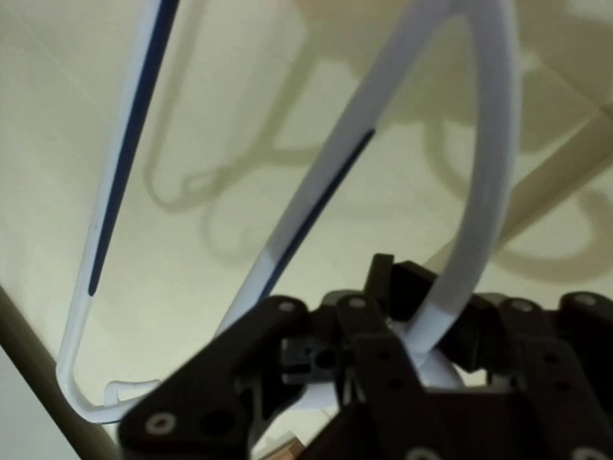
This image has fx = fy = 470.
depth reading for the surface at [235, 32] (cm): 27.4
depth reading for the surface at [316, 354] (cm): 11.7
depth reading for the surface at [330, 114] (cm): 25.8
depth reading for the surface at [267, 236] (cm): 33.5
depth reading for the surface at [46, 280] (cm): 69.5
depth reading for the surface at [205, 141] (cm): 33.4
